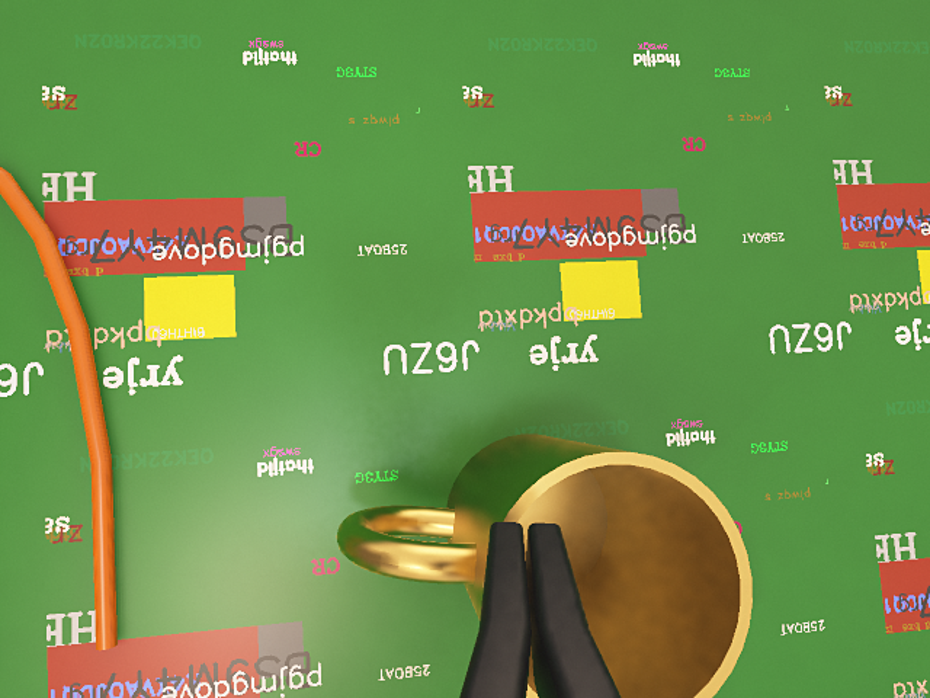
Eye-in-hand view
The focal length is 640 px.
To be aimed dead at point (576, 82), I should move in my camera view up.
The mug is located 118 millimeters from the end effector's fingertips.
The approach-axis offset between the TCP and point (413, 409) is 116 millimeters.
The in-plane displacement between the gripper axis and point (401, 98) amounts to 42 millimeters to the left and 79 millimeters up.
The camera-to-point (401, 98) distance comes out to 256 millimeters.
